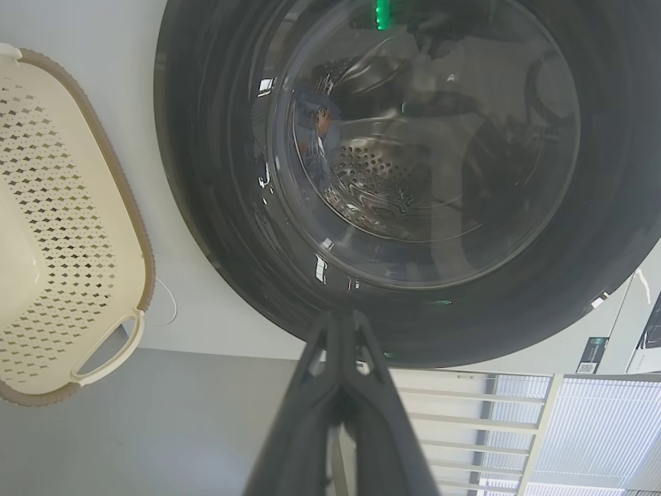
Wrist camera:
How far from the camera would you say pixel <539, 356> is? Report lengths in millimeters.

I'd estimate 470 mm.

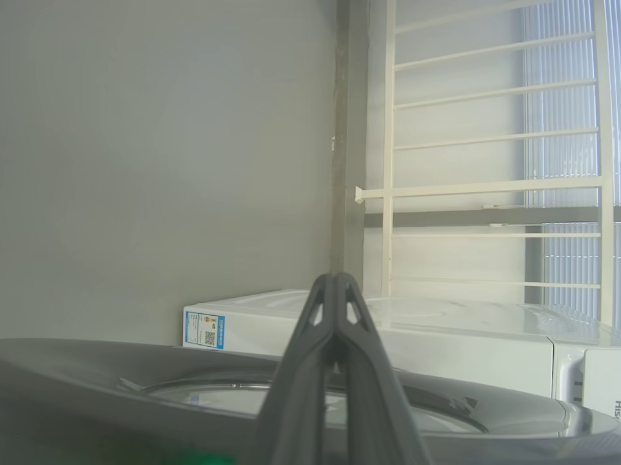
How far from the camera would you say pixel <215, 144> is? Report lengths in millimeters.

I'd estimate 755 mm.

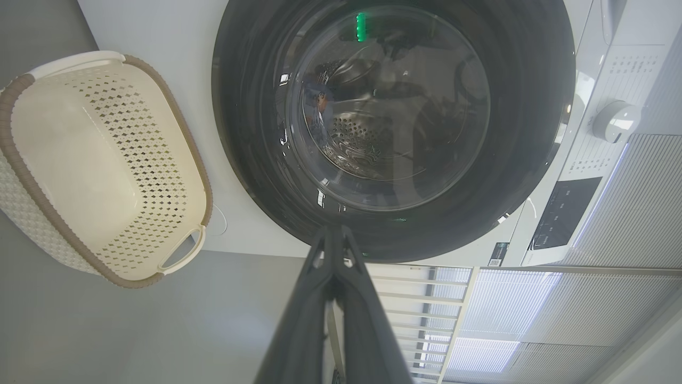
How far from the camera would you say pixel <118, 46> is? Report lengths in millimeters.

I'd estimate 371 mm.

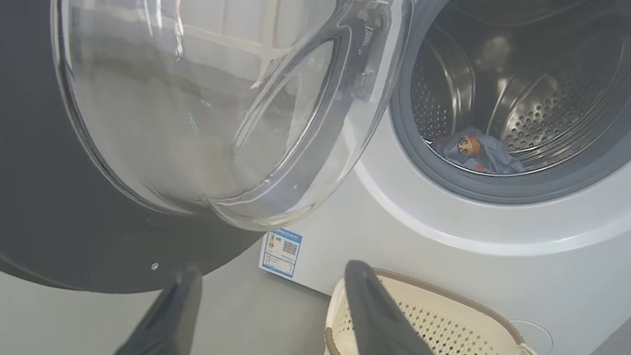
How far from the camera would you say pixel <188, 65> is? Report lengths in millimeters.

I'd estimate 228 mm.

